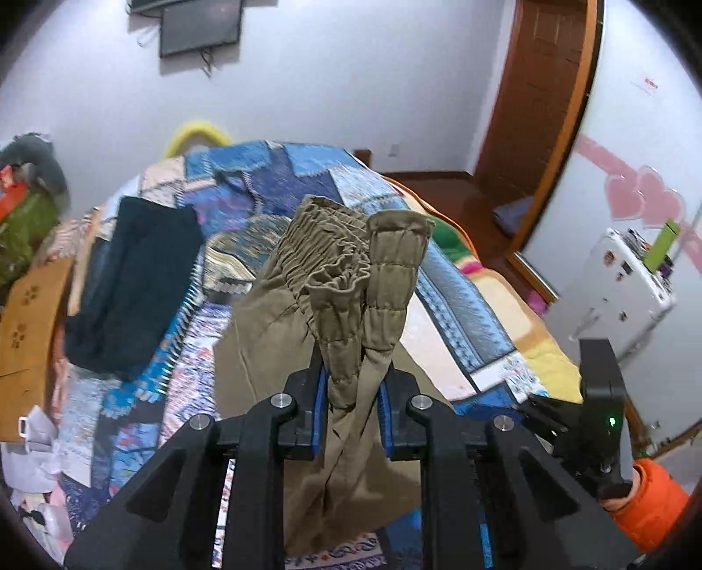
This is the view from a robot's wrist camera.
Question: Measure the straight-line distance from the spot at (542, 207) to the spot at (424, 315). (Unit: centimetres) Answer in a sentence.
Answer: From the spot at (542, 207) to the spot at (424, 315) it is 115.3 centimetres.

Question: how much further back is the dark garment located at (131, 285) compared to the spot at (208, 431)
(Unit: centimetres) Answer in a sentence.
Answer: The depth of the dark garment located at (131, 285) minus the depth of the spot at (208, 431) comes out to 26.8 centimetres.

